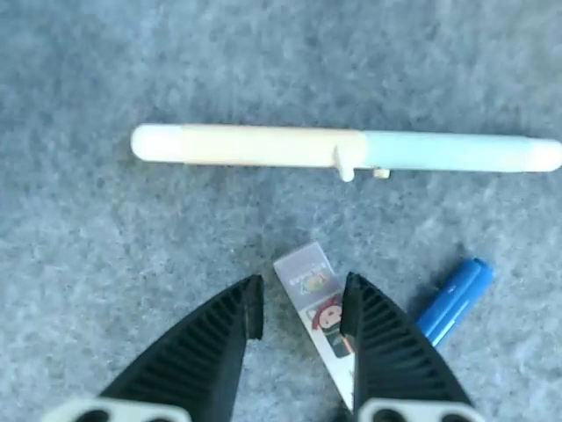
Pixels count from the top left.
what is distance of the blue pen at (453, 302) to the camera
0.135m
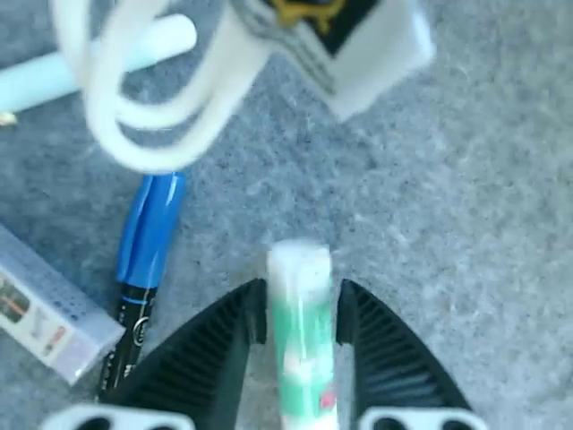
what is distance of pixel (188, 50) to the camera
0.135m
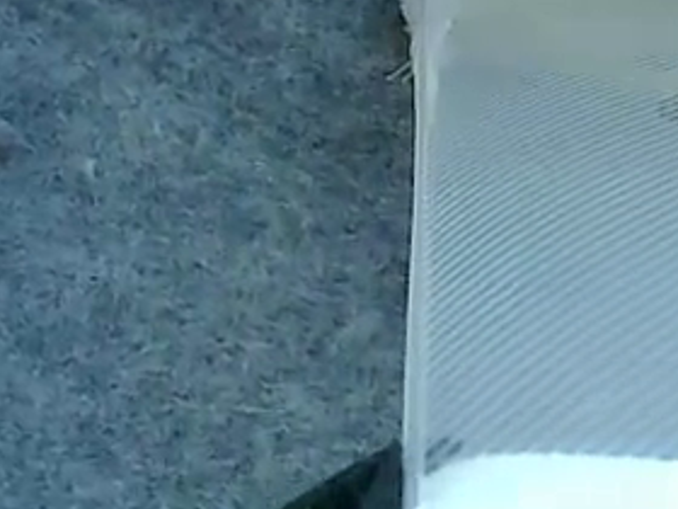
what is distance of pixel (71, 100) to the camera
0.298m
